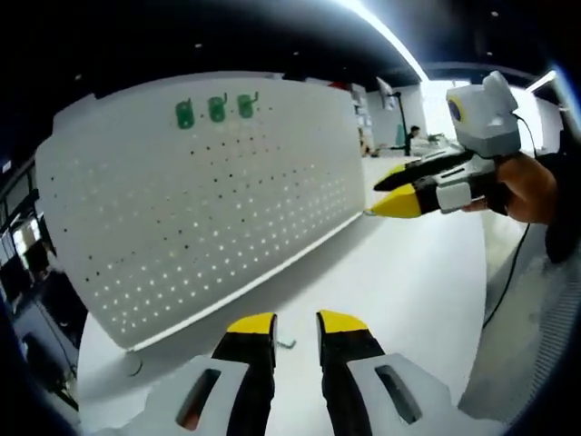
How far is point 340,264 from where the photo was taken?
36.0 cm

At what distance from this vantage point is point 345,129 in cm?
45.2

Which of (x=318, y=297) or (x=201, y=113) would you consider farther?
(x=318, y=297)

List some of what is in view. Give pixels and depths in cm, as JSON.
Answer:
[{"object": "white table", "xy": [408, 272], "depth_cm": 28.6}]

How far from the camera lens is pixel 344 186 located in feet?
1.586

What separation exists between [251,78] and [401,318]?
0.447m

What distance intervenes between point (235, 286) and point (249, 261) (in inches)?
2.10

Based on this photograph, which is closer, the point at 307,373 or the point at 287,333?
the point at 307,373

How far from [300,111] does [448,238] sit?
1.409 ft

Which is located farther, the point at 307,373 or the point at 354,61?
the point at 354,61

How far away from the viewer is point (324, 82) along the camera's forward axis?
347.9 centimetres

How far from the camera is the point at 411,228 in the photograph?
0.418m

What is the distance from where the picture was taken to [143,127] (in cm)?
17.9

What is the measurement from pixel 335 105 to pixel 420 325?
1.605 feet

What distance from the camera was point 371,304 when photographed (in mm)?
250

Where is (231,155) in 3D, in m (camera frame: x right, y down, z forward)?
(-0.096, -0.104, 0.279)

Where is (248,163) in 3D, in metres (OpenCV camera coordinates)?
(-0.074, -0.097, 0.301)

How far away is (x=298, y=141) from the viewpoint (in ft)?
1.181
